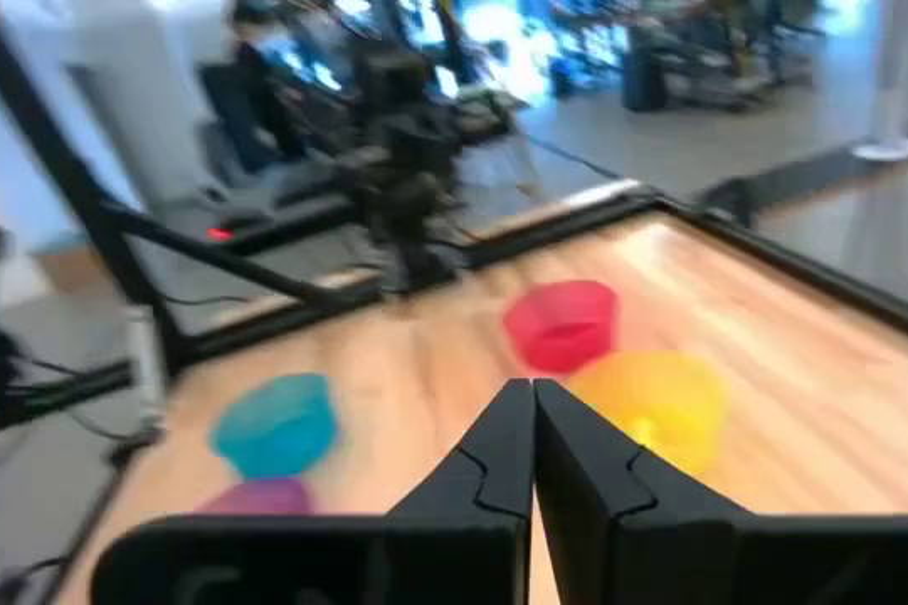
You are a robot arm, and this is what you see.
[request] How far to the side of the end effector does the yellow bowl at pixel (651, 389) lie?
A. right 130 mm
B. left 130 mm
[reply] A
[request] How much farther forward along the gripper's axis is the yellow bowl than the fingertips?
A. 313 mm
B. 532 mm
[reply] A
